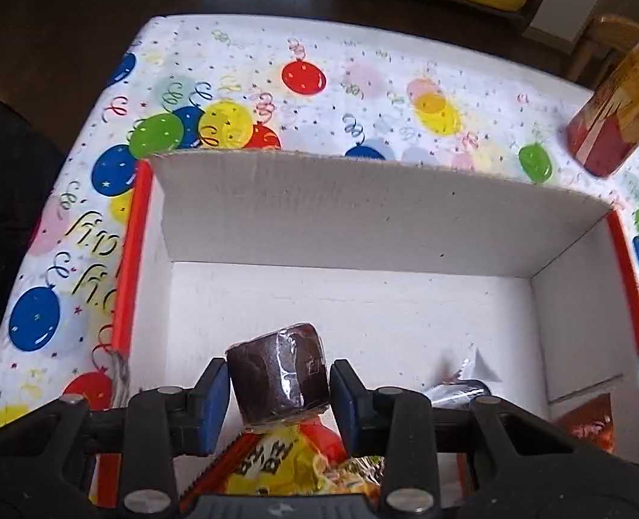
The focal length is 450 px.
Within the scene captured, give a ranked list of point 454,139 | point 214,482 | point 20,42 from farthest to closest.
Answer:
1. point 20,42
2. point 454,139
3. point 214,482

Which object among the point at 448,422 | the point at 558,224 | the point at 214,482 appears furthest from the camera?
the point at 558,224

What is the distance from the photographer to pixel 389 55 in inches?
16.75

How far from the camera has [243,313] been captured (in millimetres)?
281

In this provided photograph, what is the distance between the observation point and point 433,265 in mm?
307

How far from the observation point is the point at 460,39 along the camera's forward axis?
1.700m

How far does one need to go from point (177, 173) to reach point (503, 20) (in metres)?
2.200

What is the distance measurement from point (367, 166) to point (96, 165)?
21.5cm

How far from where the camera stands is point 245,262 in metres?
0.293

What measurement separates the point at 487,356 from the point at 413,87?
262mm

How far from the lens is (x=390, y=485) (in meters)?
0.066

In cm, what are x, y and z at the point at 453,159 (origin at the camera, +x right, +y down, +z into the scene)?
(11.8, -8.7, 37.4)

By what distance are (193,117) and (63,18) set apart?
166.4 centimetres

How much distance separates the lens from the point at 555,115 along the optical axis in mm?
441

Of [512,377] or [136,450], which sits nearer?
[136,450]

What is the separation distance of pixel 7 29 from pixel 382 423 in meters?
2.065

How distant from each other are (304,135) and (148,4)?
1630mm

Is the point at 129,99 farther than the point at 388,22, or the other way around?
the point at 388,22

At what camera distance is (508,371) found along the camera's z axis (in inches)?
11.62

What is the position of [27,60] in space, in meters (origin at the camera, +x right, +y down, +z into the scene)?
(-1.064, -0.752, 1.286)

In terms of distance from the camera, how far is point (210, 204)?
23.3 centimetres

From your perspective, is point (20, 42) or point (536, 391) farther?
point (20, 42)

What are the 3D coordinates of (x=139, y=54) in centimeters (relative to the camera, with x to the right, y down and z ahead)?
(-16.7, -19.6, 36.9)
